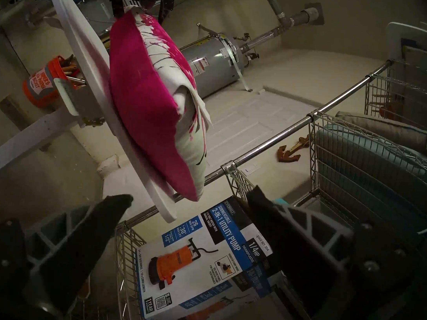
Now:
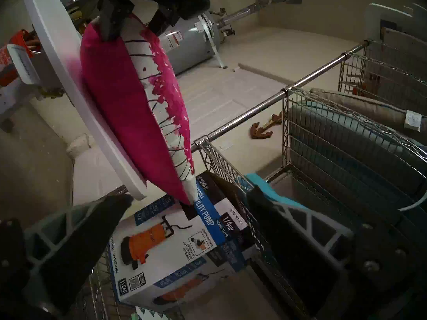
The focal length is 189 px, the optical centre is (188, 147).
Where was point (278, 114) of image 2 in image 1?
[305, 137]
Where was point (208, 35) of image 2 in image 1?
[232, 60]
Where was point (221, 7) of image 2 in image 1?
[244, 32]
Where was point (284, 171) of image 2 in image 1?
[312, 196]
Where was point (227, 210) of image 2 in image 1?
[253, 235]
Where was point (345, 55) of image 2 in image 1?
[370, 77]
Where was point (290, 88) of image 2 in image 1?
[316, 113]
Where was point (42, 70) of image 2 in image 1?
[86, 103]
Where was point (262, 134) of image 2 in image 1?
[290, 158]
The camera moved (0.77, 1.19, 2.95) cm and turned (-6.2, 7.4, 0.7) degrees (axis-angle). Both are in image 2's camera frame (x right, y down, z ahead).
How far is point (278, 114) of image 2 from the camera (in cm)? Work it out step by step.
Same point in image 1: (305, 137)
Lens distortion: too large to triangulate
Estimated depth ≈ 127.0 cm
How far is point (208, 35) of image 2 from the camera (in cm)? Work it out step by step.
Same point in image 1: (232, 60)
Lens distortion: small
Corrected for the turn = (232, 60) rotated by (6.2, -7.4, -0.7) degrees = (207, 36)
Disparity in x = 207 - 208 = -1 px, too small to triangulate
Estimated depth ≈ 199.8 cm
